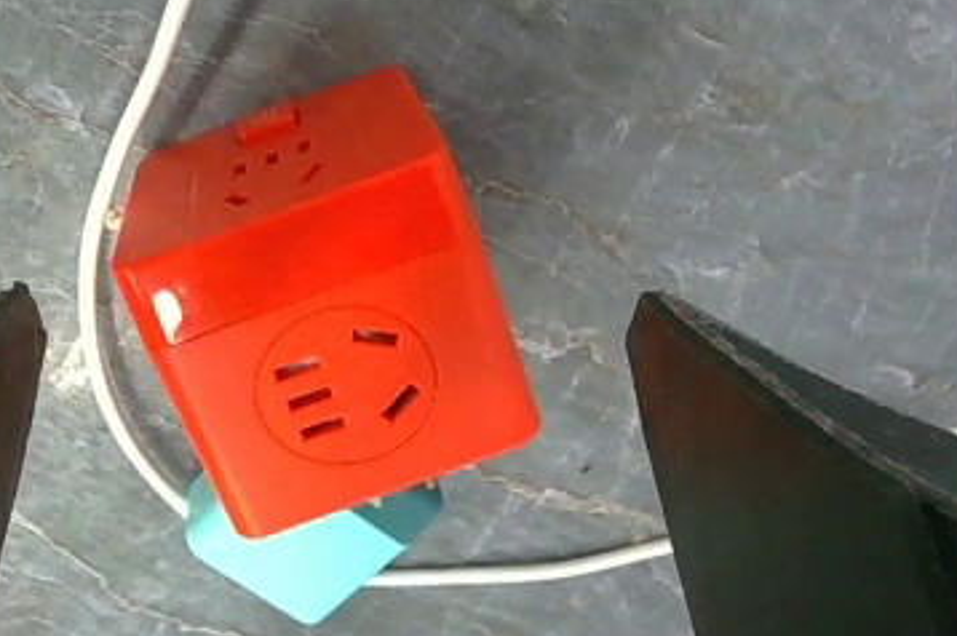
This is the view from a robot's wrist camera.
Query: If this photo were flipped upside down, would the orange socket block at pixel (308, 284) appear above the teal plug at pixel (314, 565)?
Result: no
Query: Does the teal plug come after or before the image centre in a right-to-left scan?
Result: after
